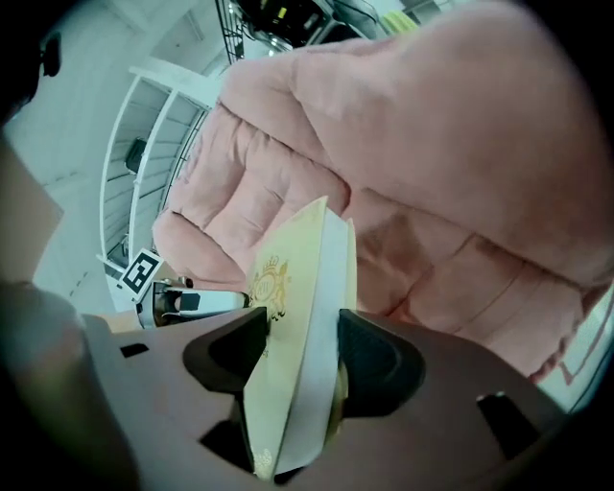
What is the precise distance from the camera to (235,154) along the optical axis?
32.9cm

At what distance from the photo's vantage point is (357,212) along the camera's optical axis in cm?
25.5

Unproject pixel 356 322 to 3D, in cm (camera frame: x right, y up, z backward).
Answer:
(2.7, -4.4, -6.9)

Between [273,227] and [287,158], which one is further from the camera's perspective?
[273,227]

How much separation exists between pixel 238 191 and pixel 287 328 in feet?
1.28

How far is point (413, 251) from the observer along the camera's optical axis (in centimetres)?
16.8

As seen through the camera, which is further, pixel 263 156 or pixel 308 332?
pixel 263 156

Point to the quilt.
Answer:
[440,182]

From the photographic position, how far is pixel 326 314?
85mm

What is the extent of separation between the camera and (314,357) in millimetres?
72

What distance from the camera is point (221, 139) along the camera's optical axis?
311mm

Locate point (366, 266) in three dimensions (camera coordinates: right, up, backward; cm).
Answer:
(9.8, -4.1, -22.4)

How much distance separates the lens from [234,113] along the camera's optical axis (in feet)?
0.98

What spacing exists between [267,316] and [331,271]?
59 mm

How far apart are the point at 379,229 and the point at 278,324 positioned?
19.6 cm

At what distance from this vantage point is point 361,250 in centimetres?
23.7

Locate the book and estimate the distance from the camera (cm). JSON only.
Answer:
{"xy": [294, 287], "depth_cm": 9.7}

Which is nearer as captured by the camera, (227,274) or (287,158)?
(287,158)

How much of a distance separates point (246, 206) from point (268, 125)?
0.21 m
